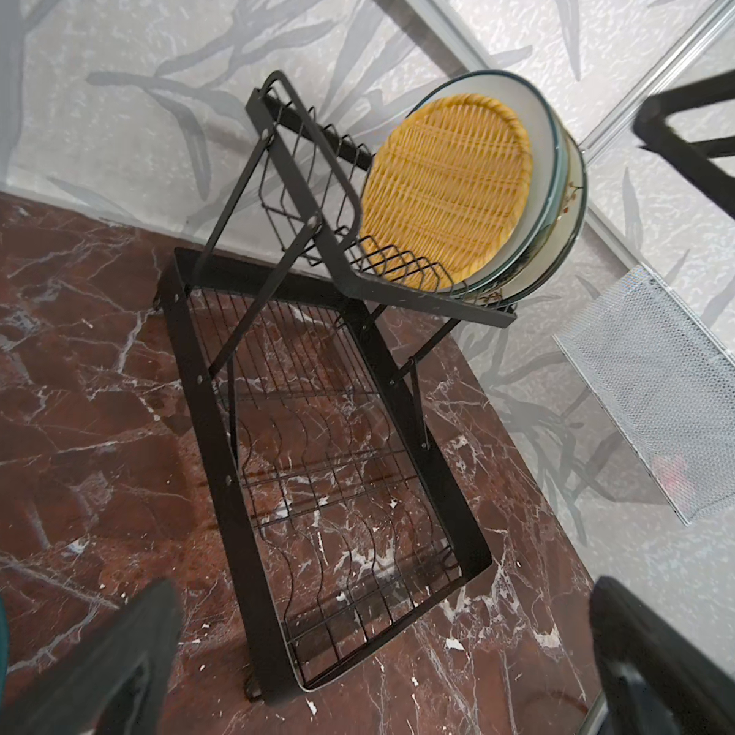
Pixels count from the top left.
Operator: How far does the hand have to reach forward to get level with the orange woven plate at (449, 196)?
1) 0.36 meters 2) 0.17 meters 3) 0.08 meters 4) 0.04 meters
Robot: 1)
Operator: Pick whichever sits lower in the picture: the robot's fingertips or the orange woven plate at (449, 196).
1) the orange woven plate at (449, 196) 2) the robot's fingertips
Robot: 2)
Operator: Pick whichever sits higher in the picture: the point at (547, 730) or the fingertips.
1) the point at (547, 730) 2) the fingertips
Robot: 2)
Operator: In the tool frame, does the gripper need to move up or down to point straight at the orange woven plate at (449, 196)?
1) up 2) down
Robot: 1)
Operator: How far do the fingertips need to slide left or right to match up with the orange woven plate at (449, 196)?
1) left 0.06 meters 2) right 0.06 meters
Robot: 2)
